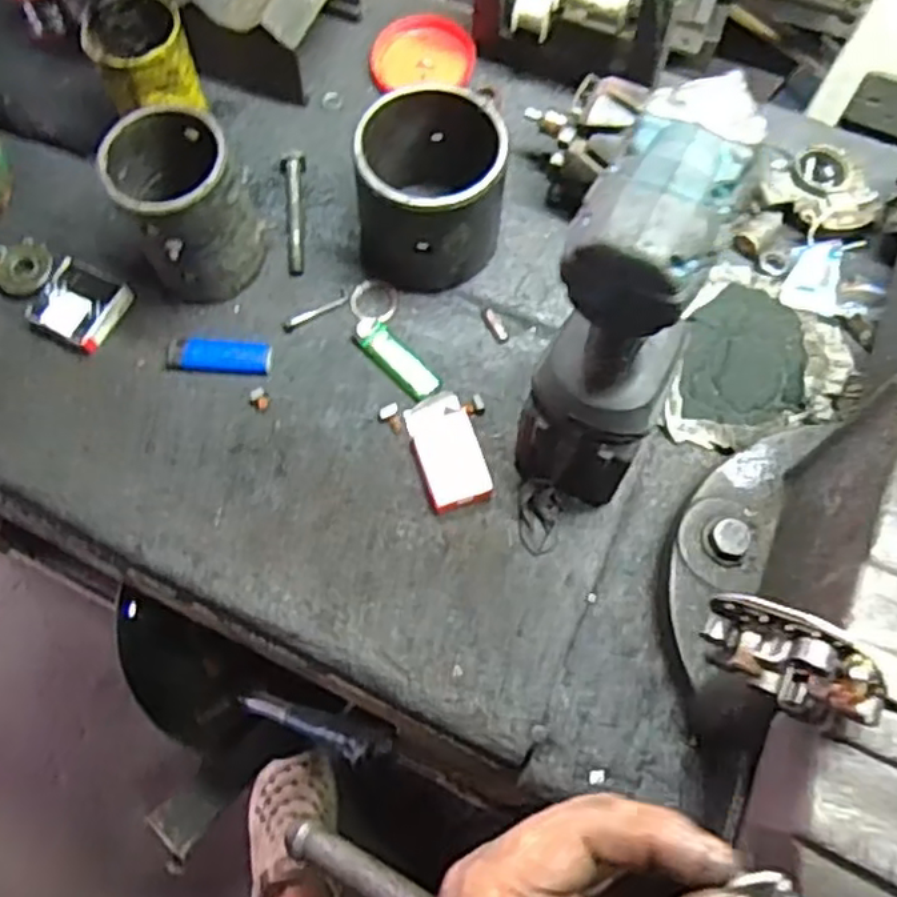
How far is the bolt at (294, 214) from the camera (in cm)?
69.0
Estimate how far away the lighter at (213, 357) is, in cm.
64.8
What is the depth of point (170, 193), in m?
0.585
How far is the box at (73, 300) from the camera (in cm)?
66.7
